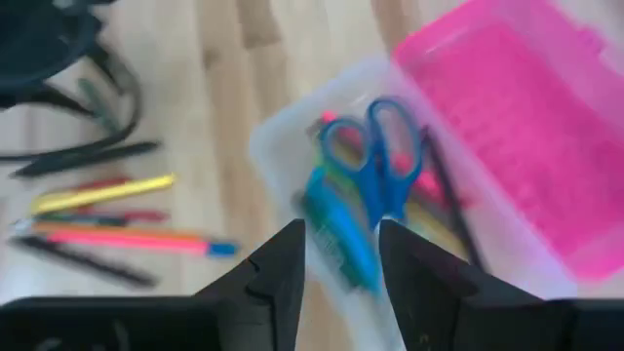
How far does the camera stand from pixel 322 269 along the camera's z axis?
24.6 centimetres

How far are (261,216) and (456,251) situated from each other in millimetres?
152

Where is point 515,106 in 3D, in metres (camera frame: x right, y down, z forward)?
(0.168, -0.059, 0.261)

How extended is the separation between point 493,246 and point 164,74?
329 mm

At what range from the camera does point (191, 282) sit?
10.00 inches

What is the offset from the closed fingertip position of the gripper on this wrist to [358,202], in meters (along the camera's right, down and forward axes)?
(0.024, 0.000, 0.134)

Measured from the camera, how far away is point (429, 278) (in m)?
0.069

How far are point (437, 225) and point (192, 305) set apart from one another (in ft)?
0.749

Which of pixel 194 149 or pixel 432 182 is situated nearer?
pixel 432 182

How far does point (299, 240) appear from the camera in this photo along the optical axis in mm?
88

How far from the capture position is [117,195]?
0.907ft

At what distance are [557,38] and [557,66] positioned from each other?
23mm

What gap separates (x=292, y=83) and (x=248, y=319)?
27.1cm

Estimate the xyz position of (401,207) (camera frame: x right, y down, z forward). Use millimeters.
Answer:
(63, 21, 229)

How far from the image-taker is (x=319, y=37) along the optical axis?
0.303 meters

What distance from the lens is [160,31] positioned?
1.068 feet

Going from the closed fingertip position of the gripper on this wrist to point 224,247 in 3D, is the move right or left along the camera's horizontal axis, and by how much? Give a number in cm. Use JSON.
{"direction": "left", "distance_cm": 8.3}

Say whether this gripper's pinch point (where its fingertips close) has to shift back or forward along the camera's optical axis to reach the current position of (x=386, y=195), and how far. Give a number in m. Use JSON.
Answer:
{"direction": "forward", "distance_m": 0.122}

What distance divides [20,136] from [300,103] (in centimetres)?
27.9

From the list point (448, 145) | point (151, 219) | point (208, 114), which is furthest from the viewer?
point (208, 114)

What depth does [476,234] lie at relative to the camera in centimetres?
23.7

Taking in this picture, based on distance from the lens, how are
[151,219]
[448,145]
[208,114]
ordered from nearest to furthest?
[448,145] < [151,219] < [208,114]

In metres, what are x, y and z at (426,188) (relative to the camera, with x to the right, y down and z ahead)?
(0.087, 0.008, 0.244)

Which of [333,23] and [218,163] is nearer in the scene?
[218,163]

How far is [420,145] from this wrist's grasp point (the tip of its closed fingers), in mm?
150

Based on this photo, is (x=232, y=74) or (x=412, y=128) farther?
(x=232, y=74)

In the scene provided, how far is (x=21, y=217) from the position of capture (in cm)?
28.5
